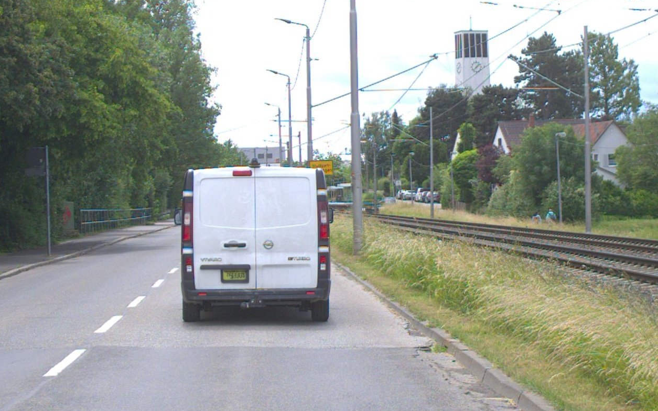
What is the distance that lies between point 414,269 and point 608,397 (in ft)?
58.5

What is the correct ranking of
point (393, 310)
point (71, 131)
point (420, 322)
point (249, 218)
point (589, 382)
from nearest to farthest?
1. point (589, 382)
2. point (249, 218)
3. point (420, 322)
4. point (393, 310)
5. point (71, 131)

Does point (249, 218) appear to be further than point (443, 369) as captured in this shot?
Yes

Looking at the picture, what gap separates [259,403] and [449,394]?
1650mm

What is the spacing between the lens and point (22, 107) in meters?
48.3

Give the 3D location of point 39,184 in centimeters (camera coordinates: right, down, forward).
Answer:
(-1036, -76, 6400)

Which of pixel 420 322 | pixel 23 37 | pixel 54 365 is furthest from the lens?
pixel 23 37

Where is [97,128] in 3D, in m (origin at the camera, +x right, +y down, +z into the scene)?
(-7.93, -2.64, 61.29)

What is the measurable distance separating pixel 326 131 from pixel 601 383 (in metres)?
60.6

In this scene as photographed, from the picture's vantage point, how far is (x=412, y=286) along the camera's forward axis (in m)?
29.0

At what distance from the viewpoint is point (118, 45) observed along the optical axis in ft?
198

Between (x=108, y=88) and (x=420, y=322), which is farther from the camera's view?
(x=108, y=88)

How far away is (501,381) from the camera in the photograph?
15.2 meters

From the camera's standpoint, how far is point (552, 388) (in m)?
13.4

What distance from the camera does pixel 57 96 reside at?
4955 cm

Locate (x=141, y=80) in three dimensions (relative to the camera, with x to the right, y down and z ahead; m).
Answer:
(-6.29, -4.17, 60.15)

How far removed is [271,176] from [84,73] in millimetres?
30583

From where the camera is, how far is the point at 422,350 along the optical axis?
18.8 metres

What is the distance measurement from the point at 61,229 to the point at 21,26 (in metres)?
20.1

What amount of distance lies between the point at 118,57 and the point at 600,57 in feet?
76.7

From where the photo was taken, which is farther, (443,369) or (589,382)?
(443,369)

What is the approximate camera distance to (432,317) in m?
22.7

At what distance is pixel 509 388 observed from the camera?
14853 millimetres
